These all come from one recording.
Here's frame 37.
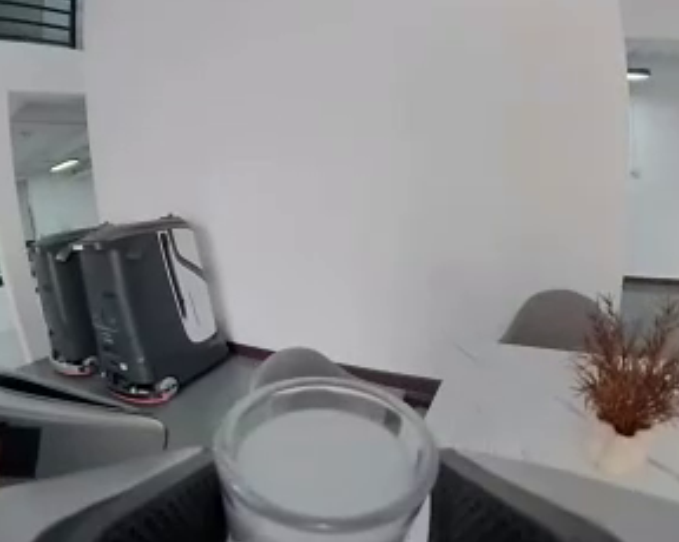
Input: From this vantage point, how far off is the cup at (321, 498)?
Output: 0.07 meters
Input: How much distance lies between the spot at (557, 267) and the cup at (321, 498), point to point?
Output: 1.83 meters
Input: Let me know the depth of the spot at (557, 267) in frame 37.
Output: 1.57 meters
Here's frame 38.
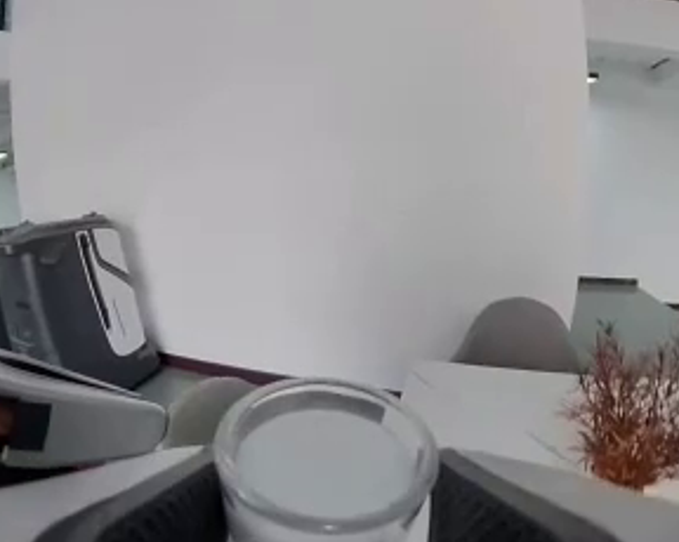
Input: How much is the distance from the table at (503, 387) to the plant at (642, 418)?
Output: 0.41 meters
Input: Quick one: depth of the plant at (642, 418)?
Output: 0.31 meters
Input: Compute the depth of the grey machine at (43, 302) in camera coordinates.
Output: 1.41 meters
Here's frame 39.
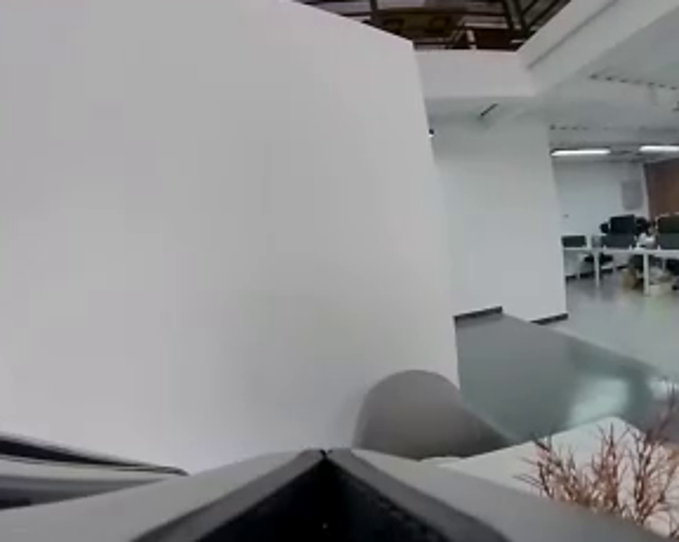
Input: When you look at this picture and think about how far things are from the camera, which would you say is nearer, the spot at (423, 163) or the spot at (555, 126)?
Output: the spot at (423, 163)
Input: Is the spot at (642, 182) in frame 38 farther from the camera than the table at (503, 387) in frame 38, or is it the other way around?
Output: the spot at (642, 182) in frame 38
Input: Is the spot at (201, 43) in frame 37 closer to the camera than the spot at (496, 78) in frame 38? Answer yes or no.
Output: no
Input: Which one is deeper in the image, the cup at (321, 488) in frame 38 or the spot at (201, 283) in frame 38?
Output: the spot at (201, 283) in frame 38
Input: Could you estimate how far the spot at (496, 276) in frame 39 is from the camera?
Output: 4.69 meters
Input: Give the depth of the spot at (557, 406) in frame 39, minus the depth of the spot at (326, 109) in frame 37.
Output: 0.50 meters
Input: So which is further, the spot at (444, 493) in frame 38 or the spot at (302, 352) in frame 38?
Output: the spot at (302, 352) in frame 38
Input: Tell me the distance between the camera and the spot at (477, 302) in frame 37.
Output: 1.76 meters
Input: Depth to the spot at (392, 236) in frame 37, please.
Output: 1.86 meters
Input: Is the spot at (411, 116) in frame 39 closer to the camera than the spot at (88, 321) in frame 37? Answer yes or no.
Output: yes
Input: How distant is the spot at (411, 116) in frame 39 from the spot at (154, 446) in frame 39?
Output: 1.90 meters
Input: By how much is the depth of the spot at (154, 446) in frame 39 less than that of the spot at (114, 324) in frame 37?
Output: 0.41 meters
